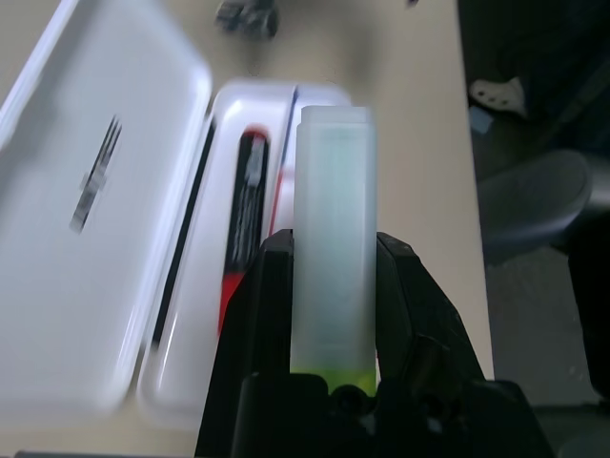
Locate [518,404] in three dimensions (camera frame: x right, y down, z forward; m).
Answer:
(0.035, 0.028, 0.061)

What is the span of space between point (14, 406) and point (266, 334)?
119 mm

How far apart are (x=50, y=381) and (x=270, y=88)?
0.196 m

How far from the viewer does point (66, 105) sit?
0.158 m

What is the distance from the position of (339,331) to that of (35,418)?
125mm

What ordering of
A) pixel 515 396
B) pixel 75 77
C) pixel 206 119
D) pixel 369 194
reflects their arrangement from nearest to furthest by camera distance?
1. pixel 515 396
2. pixel 369 194
3. pixel 75 77
4. pixel 206 119

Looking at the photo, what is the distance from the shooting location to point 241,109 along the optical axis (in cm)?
24.7

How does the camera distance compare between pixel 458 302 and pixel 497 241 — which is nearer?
pixel 458 302

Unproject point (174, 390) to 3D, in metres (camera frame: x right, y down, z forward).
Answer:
(-0.062, 0.076, 0.179)

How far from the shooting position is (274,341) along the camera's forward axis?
0.076 meters

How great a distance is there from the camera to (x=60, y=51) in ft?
0.503

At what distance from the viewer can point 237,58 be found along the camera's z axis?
0.271 metres

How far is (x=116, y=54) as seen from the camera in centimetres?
18.1

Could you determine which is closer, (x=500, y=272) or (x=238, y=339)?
(x=238, y=339)

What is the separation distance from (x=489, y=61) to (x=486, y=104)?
0.659ft

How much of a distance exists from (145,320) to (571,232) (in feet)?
1.187

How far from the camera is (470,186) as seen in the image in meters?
0.219

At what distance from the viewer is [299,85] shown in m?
0.258

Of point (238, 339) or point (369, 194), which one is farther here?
point (369, 194)

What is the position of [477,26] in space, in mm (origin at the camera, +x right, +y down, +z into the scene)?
(615, -729, 1327)

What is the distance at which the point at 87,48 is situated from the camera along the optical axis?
16.6 cm

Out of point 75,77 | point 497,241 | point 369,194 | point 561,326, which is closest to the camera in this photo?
point 369,194

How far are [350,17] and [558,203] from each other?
9.82 inches
